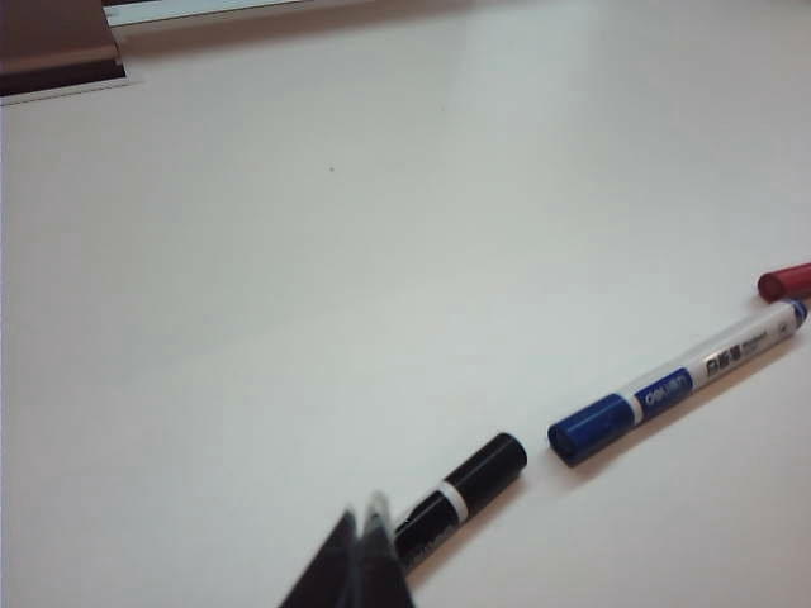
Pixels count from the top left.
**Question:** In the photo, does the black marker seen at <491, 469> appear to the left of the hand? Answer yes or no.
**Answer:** no

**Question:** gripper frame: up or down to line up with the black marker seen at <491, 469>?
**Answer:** down

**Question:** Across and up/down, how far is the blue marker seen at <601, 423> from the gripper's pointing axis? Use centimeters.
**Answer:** 7.8 right, 6.5 down

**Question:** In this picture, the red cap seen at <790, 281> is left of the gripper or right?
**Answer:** right

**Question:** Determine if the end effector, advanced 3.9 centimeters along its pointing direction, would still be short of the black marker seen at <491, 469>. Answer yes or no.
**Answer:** yes

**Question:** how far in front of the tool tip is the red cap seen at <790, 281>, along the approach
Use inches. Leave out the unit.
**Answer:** 7.3

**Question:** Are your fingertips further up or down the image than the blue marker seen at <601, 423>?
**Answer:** down

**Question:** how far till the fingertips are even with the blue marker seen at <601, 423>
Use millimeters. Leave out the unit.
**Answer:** 104

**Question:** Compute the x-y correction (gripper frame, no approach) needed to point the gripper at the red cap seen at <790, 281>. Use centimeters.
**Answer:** 18.7 right, 4.5 down

